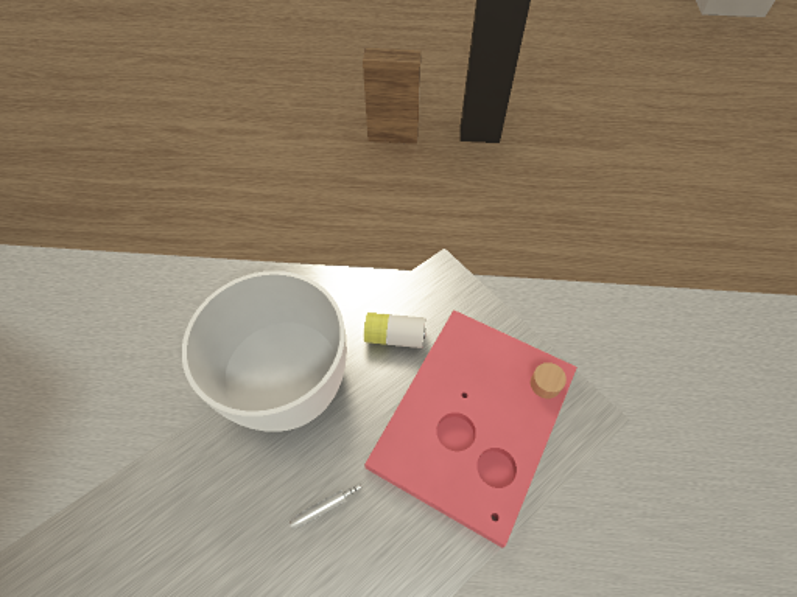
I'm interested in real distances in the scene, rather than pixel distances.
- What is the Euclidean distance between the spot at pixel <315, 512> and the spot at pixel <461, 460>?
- 4 in
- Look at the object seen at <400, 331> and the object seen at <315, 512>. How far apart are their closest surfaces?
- 4 in
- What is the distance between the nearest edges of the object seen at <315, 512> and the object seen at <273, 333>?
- 2 in
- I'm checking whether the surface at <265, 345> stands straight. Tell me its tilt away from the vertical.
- 90 deg
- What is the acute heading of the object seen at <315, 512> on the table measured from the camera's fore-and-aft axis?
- 62 deg
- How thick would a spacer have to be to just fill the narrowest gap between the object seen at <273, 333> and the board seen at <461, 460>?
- 2 in
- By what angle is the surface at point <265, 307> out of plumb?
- 10 deg
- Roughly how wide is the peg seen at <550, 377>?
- 1 in
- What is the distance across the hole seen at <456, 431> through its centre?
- 1 in
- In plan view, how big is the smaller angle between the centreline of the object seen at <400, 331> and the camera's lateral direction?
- 7 deg
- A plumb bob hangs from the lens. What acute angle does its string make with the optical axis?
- 31 deg
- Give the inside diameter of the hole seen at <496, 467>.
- 1 in
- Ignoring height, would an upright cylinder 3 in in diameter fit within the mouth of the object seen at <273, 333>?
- yep
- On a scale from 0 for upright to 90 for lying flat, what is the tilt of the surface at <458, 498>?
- 90 deg
